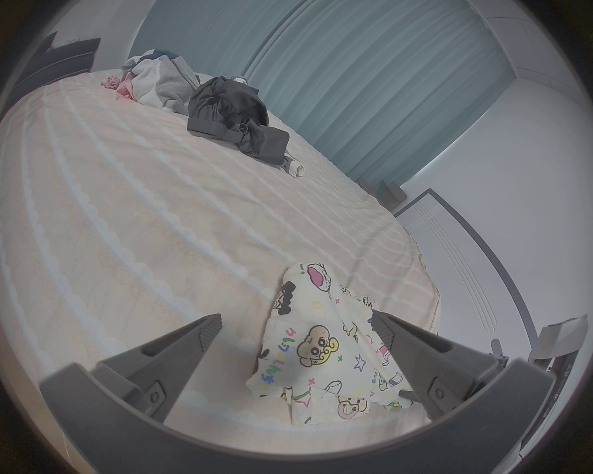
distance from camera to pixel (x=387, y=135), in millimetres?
Pixel (x=387, y=135) sits about 1158mm away.
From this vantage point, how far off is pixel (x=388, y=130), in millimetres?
1119mm.
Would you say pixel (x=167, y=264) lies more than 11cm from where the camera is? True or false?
True.
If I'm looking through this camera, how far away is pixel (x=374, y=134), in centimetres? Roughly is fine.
Around 116cm.
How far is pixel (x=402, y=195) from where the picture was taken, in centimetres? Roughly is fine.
128cm from the camera.
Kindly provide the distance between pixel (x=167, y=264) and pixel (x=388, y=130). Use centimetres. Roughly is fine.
approx 167cm
